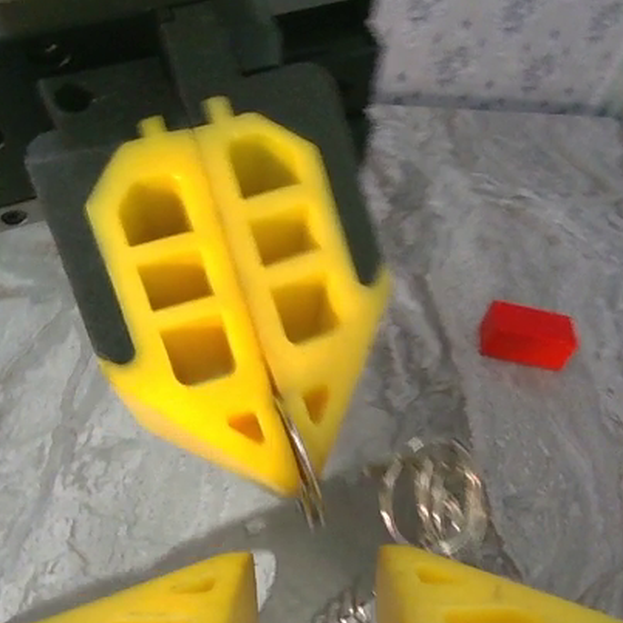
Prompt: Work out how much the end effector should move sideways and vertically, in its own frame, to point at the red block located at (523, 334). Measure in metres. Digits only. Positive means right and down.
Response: [0.145, 0.094]

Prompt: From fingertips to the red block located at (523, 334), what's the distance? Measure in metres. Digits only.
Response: 0.352

